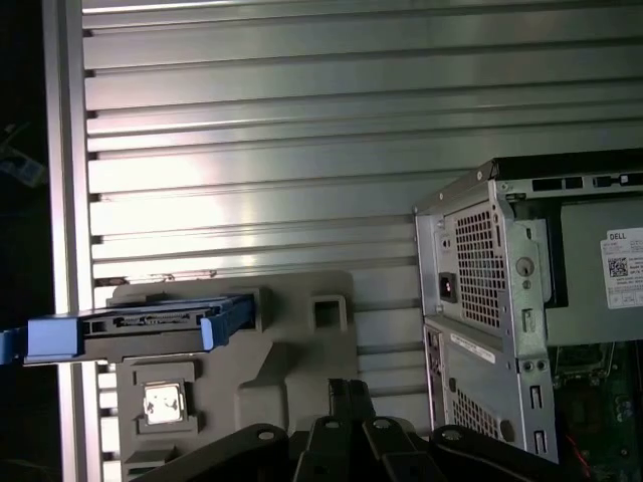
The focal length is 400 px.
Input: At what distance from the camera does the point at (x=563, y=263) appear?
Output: 20.2 centimetres
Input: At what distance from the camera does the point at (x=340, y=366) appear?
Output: 36.2 centimetres
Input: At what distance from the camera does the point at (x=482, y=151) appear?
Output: 38.0 centimetres
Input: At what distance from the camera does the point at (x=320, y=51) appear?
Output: 38.0 centimetres
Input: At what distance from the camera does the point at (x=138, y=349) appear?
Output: 21.1 centimetres
